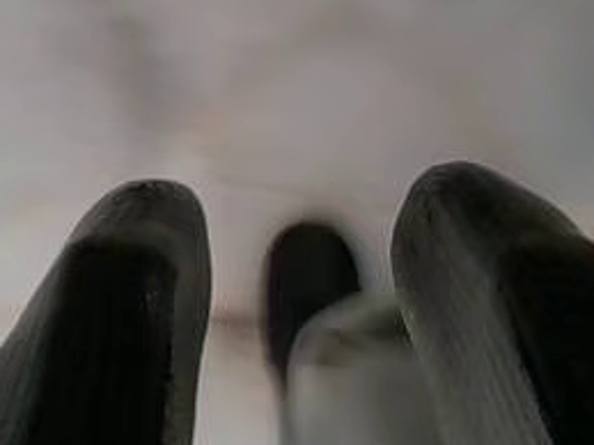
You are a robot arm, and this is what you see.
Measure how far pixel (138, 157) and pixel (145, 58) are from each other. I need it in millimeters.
approx. 81mm

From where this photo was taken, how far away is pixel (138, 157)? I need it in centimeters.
approx. 73.3cm

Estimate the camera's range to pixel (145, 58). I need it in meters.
approx. 0.744m

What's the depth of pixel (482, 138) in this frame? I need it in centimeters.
approx. 75.7cm

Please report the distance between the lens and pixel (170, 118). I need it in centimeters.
approx. 73.4cm

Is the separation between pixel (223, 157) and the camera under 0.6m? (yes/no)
no

